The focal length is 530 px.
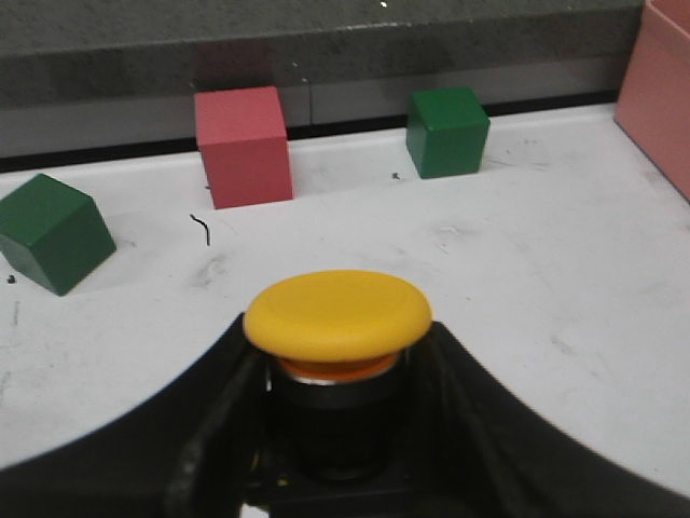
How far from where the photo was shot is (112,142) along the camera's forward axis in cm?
42.6

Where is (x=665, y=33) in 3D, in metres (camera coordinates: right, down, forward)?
(0.233, -0.146, 0.387)

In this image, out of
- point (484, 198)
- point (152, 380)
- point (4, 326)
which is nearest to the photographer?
point (152, 380)

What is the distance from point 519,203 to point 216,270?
0.228 m

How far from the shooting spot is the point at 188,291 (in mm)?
341

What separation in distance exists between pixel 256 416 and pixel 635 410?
26.7cm

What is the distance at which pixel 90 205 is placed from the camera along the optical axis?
1.081 feet

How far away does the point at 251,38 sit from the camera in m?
0.376

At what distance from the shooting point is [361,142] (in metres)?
0.448

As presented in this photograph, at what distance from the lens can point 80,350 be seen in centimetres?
31.1

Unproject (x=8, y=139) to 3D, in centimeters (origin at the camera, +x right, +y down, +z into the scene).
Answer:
(-25.6, -7.2, 40.5)

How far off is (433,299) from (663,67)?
0.251 m

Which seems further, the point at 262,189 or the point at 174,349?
the point at 262,189

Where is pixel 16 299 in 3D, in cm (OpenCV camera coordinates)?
(-20.7, 4.1, 33.5)

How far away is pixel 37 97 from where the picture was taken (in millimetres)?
381

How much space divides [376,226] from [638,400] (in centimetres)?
19.3

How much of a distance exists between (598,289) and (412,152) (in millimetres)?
172

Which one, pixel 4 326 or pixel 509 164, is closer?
pixel 4 326

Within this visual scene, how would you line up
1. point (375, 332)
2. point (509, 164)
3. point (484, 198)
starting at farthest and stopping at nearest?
point (509, 164), point (484, 198), point (375, 332)

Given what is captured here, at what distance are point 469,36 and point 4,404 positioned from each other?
15.30 inches

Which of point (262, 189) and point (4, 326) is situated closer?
point (4, 326)

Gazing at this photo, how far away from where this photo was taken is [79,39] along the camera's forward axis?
1.204 ft

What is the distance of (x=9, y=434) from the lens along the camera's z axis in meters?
0.277
